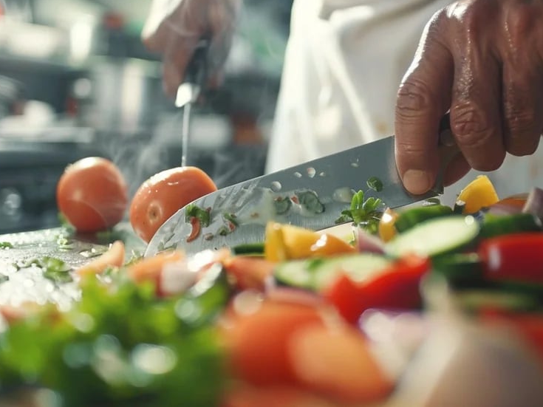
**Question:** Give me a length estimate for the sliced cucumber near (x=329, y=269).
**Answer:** Roughly 6 cm

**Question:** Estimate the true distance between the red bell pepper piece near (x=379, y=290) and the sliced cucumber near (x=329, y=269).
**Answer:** Roughly 4 cm

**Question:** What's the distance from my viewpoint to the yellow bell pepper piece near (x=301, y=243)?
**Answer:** Roughly 63 cm

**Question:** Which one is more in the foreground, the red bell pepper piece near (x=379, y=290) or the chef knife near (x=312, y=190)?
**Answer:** The red bell pepper piece

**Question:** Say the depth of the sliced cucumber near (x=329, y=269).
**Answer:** Roughly 55 cm

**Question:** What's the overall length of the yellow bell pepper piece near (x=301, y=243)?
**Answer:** Roughly 5 cm

